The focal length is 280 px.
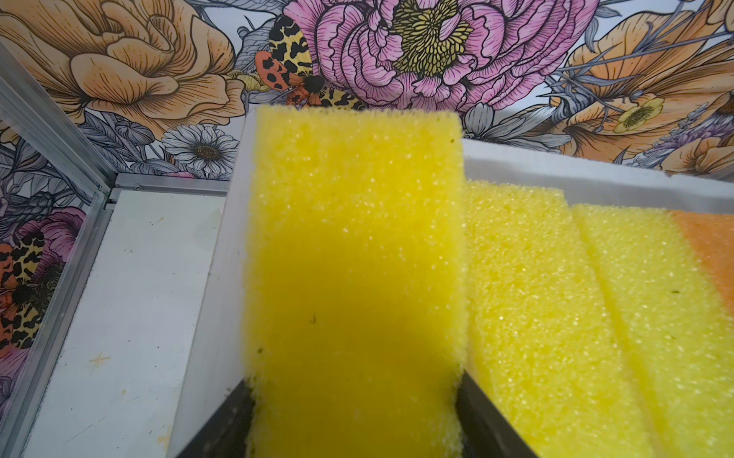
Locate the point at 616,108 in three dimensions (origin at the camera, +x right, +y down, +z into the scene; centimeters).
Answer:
(37.8, -17.1, 43.5)

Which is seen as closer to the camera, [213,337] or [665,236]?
[213,337]

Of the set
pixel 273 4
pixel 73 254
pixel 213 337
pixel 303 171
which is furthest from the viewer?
pixel 73 254

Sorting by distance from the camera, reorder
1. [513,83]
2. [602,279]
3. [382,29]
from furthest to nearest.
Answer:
1. [513,83]
2. [382,29]
3. [602,279]

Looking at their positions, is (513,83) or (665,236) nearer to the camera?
(665,236)

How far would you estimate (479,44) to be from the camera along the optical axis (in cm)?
33.4

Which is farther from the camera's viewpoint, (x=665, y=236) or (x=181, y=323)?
(x=181, y=323)

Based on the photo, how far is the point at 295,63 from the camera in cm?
33.9

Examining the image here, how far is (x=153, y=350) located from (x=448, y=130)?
48.0 centimetres

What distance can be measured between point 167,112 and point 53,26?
0.128 meters

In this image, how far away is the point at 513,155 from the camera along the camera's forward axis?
0.194 m

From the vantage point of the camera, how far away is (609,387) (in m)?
0.118

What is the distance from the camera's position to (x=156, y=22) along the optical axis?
288mm

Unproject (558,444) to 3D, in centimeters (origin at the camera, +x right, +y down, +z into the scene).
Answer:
(6.9, 7.2, 10.6)

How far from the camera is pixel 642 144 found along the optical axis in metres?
0.510

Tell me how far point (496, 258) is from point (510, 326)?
2.8 cm

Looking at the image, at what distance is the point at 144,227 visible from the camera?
0.450m

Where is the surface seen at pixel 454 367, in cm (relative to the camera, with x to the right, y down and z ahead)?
(2.5, 3.8, 8.5)

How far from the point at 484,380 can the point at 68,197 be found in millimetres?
630

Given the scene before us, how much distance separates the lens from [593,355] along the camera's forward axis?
0.122 meters

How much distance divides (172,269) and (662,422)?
1.736ft

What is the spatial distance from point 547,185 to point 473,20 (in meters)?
0.224

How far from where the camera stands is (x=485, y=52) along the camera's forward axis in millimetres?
343
